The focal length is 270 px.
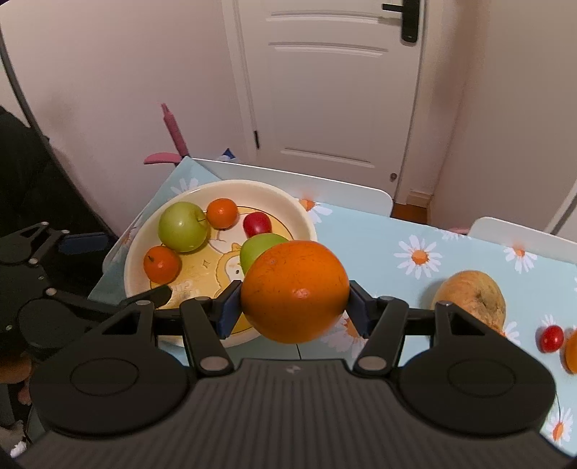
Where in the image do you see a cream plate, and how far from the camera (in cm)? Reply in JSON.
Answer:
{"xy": [289, 202], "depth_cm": 28.7}

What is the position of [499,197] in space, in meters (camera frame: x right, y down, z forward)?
(0.485, -0.055, 0.490)

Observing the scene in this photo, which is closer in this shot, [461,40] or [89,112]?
[89,112]

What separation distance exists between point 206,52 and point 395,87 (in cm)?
77.6

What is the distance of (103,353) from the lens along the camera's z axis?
51mm

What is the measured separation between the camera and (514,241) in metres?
0.249

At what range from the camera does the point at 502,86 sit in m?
0.463

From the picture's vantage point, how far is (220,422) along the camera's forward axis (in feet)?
0.127

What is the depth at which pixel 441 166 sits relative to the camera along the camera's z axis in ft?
3.637

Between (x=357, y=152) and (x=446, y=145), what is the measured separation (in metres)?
0.428

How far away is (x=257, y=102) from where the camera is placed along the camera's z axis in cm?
120.8

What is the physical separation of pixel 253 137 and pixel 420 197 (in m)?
0.926

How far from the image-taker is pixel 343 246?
0.284m

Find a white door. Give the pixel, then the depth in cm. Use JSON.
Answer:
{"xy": [332, 90], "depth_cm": 104.7}

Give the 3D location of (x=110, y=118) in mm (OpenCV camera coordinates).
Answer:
(-524, -296, 606)

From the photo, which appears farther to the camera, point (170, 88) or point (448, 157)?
point (448, 157)

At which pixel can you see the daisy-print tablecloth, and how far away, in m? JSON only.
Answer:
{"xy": [415, 235], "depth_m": 0.284}

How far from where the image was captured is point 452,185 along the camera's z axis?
923 mm

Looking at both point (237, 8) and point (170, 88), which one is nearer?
point (170, 88)

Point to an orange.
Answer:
[572,355]

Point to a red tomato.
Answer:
(552, 338)

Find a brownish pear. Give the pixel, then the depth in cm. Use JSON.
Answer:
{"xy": [472, 294], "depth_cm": 16.8}

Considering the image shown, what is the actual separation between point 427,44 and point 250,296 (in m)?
1.070
